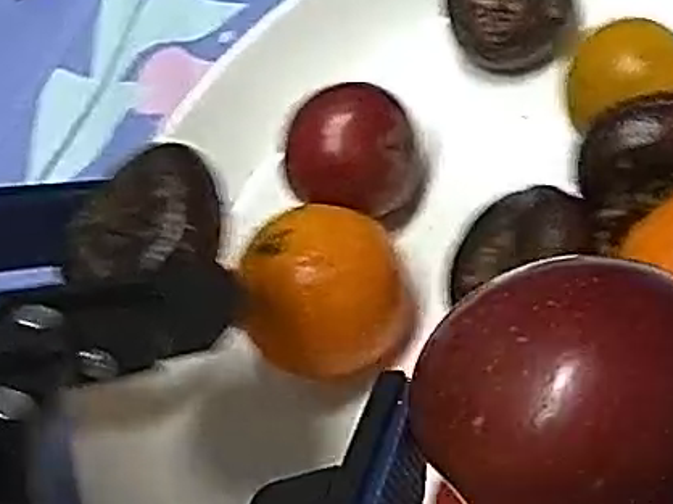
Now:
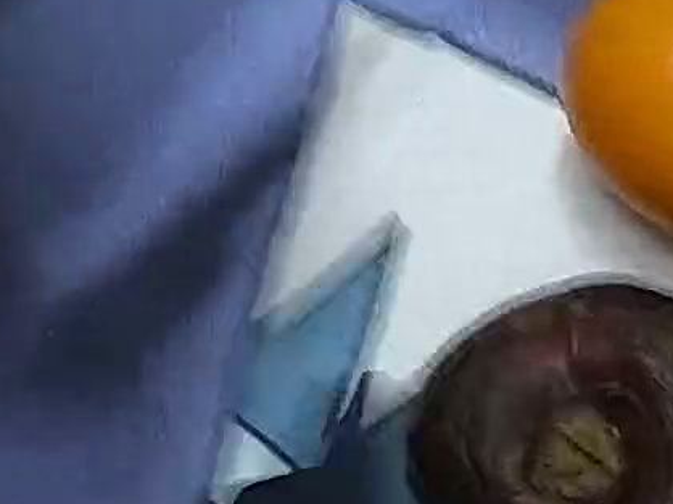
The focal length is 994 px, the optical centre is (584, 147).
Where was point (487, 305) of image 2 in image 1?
out of view
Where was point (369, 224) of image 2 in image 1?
out of view
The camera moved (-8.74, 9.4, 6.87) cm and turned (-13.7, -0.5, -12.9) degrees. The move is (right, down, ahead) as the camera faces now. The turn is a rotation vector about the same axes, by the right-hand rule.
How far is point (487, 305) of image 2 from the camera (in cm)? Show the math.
In image 1: out of view, so can't triangulate
Estimated depth ≈ 13.9 cm
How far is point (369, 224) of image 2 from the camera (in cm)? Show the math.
In image 1: out of view, so can't triangulate
Estimated depth ≈ 14.7 cm
